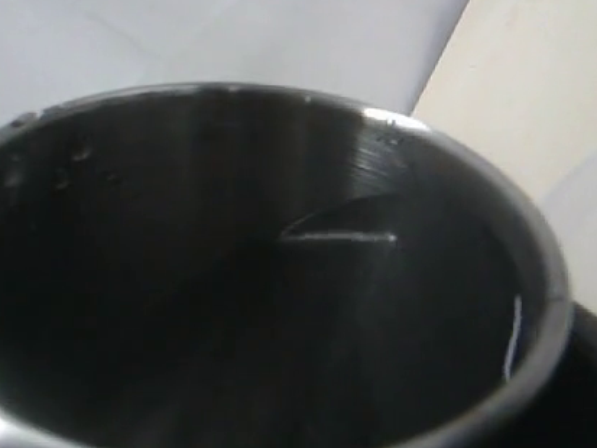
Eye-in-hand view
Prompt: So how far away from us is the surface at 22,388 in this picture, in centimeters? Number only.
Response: 12.3

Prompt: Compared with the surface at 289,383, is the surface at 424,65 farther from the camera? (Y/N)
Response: Y

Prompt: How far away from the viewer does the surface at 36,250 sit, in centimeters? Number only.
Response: 11.9

